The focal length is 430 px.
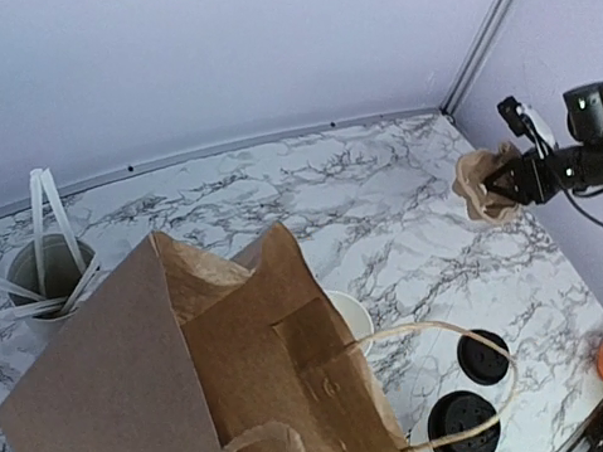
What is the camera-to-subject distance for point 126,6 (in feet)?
1.58

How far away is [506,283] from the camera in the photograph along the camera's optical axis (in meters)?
0.68

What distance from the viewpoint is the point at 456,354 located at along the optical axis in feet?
1.88

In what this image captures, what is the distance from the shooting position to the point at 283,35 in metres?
0.65

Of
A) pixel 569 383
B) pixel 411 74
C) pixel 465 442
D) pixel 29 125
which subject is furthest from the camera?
pixel 411 74

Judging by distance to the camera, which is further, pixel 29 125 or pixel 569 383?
pixel 569 383

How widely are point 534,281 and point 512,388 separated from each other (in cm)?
24.3

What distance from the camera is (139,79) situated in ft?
1.91

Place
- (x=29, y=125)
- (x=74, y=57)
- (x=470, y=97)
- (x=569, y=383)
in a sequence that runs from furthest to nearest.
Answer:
(x=470, y=97)
(x=569, y=383)
(x=29, y=125)
(x=74, y=57)

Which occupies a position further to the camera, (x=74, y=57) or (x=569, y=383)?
(x=569, y=383)

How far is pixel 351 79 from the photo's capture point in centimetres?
79.7

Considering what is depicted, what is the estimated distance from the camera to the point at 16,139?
531mm

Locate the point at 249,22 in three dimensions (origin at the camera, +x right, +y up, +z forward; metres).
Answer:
(-0.078, 0.311, 0.596)

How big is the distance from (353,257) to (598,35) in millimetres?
645

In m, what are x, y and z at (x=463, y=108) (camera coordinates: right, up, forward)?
(0.402, 0.296, 0.984)

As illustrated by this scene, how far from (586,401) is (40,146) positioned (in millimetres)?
968

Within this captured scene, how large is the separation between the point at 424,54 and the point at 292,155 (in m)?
0.37

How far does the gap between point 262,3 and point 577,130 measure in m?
0.47

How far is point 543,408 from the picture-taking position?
0.54 metres

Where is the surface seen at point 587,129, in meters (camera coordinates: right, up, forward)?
(0.335, 0.120, 0.417)

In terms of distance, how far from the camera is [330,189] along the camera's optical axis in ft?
2.39

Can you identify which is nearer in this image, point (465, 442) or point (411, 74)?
point (465, 442)

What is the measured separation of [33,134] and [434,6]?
742mm
